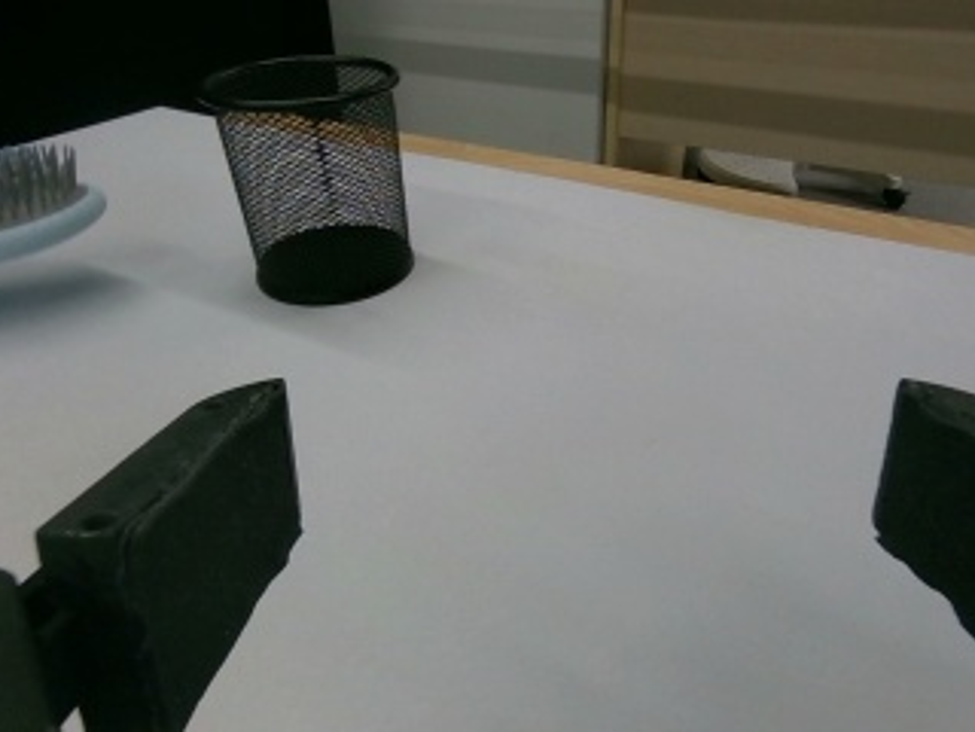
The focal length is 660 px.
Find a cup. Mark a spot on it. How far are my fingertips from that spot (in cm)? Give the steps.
Where the fingertips would meet: at (577, 416), depth ~ 11.2 cm
Cup: at (306, 114), depth ~ 27.0 cm
Ahead = object depth - fingertip depth = 27.0 - 11.2 = 15.8 cm
Right of the fingertips ~ -9.8 cm
Down from the fingertips ~ -11.2 cm
Distance = sqrt(ahead**2 + right**2 + down**2) = sqrt(15.8**2 + (-9.8)**2 + (-11.2)**2) = 21.7 cm
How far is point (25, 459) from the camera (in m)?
0.238
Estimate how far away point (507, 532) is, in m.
0.208
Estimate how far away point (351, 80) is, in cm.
33.2
